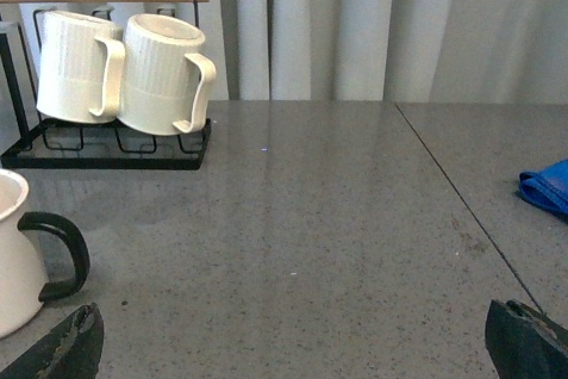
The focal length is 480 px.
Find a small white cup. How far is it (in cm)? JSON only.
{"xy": [82, 49], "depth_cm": 41.8}
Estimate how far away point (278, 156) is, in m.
0.53
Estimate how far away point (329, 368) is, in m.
0.27
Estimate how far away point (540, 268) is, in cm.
35.2
